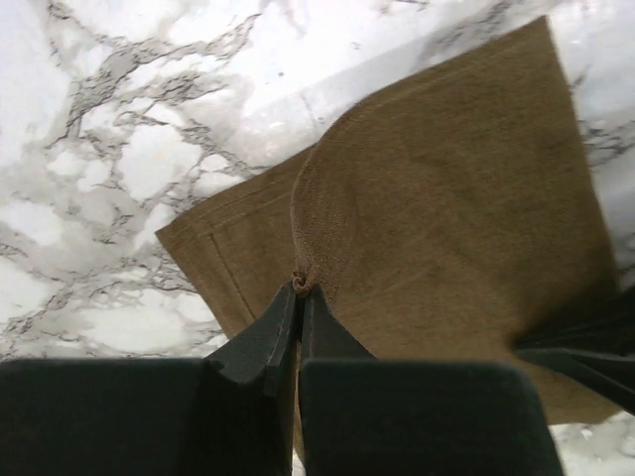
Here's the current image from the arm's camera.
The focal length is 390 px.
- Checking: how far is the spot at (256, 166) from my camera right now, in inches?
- Roughly 9.3 in from the viewpoint.
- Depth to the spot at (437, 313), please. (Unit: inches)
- Estimated at 9.9 in.
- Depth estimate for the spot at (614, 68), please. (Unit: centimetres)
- That's 20.0 cm.
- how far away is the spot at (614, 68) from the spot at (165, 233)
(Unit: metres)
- Around 0.274 m, point to point.
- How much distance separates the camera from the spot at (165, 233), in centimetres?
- It's 25.5 cm away.
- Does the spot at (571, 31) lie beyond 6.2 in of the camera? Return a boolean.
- True
